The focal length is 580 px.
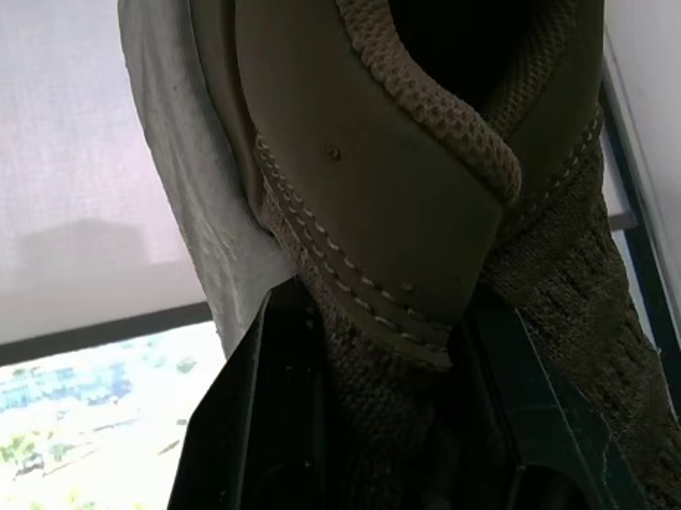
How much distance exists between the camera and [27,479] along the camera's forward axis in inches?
31.84

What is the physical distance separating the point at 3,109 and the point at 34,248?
8.13 inches

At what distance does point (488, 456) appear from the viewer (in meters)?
0.065

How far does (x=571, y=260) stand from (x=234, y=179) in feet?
0.185

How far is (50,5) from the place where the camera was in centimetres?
83.8

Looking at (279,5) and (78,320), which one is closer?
(279,5)

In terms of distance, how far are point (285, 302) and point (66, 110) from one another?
2.895 ft

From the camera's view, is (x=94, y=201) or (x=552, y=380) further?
(x=94, y=201)

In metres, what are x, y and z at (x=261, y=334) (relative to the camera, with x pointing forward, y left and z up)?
(0.069, 0.009, -0.010)

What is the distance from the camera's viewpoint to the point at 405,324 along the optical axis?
0.068 m

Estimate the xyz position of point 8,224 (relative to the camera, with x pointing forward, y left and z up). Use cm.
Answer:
(79.7, 47.0, 4.2)

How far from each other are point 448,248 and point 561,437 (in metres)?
0.023

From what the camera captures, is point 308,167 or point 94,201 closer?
point 308,167

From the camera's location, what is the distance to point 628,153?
1075 millimetres

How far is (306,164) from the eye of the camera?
0.225ft

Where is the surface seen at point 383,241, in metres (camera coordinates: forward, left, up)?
(0.065, -0.005, 0.002)

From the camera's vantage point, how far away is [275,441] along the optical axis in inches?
2.41

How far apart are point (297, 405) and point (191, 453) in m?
0.013

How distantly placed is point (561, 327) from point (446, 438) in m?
0.028

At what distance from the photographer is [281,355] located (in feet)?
0.219

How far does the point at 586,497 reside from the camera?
59mm
